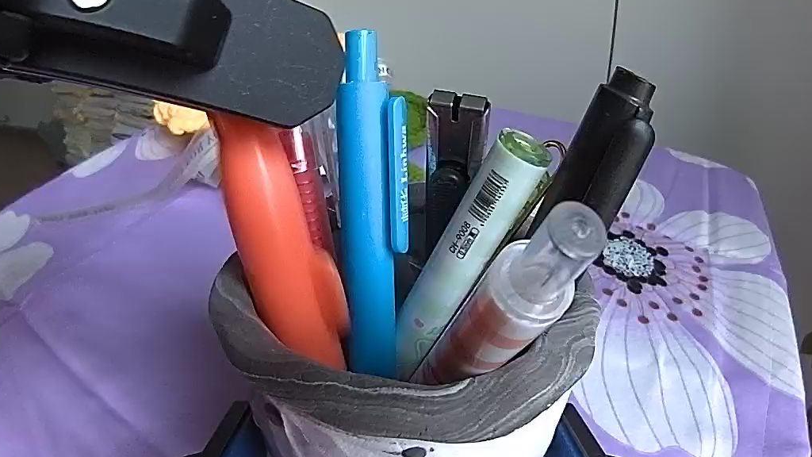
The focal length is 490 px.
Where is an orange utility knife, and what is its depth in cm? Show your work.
Location: (273, 232)
Edge pixels: (239, 254), (310, 230)
Span in pixels = sqrt((310 - 239)**2 + (254 - 230)**2) = 75 px
True span ~ 1.3 cm
Distance from the camera = focal length * true span / span in pixels = 490 * 1.3 / 75 = 8.5 cm
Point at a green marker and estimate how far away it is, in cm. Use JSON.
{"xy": [472, 232], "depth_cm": 8.3}
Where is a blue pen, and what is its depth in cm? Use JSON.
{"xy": [365, 216], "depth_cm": 9.0}
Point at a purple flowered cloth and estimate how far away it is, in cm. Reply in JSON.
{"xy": [91, 296], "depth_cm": 23.5}
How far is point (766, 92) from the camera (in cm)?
45.9
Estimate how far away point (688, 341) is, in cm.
20.6
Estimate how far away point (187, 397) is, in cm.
18.4
